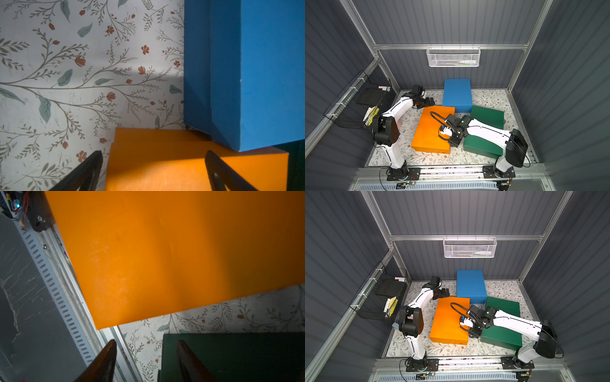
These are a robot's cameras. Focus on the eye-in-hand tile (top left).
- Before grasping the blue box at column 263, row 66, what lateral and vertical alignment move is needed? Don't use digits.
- Right: fourteen centimetres; up: six centimetres.
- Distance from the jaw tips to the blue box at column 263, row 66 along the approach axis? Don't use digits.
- Eight centimetres.
